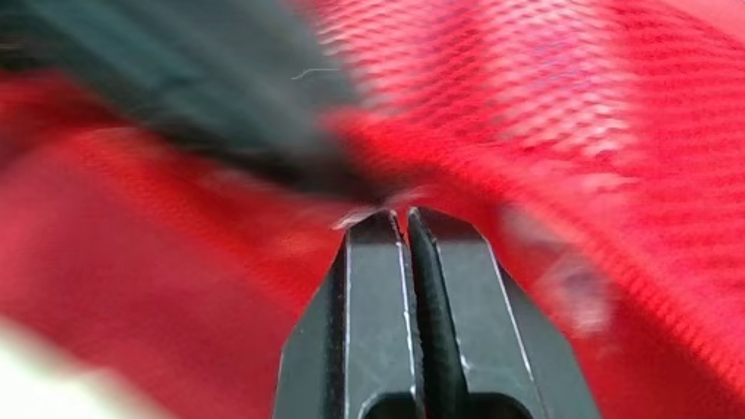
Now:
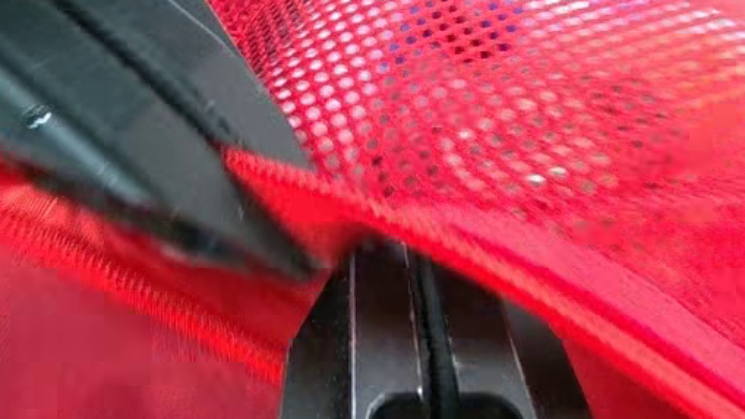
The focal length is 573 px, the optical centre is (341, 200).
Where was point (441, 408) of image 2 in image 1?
on the gripper
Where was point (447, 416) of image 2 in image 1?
on the gripper
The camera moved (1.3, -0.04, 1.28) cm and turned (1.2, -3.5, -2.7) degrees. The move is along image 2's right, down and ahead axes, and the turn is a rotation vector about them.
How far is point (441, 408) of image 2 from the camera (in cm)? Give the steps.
Same point in image 1: it moves with the camera, so can't triangulate
Depth by eye ≈ 6.1 cm
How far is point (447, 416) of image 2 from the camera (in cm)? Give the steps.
Same point in image 1: it moves with the camera, so can't triangulate
Depth by eye ≈ 6.0 cm
